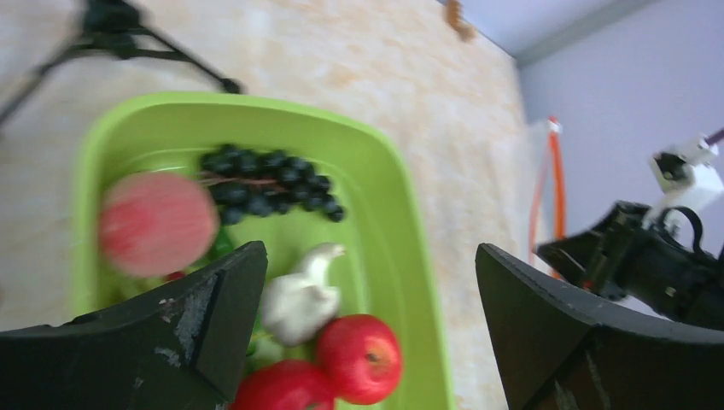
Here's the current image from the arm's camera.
Looking through the camera, point (x=223, y=134) is about 29 centimetres away.
As far as I can tell, the pink peach at pixel (x=157, y=224) is 22 centimetres from the camera.
Between point (x=575, y=297) and point (x=443, y=333), the nearer to the camera turns out to be point (x=575, y=297).
The image puts point (x=159, y=127) at a depth of 25 centimetres.
The distance from point (x=664, y=312) to the pink peach at pixel (x=157, y=224) is 39 centimetres.
Along the camera's viewing axis, point (x=664, y=312) is 30 centimetres out.
The distance separating point (x=561, y=374) and point (x=653, y=134) is roughly 81 centimetres.
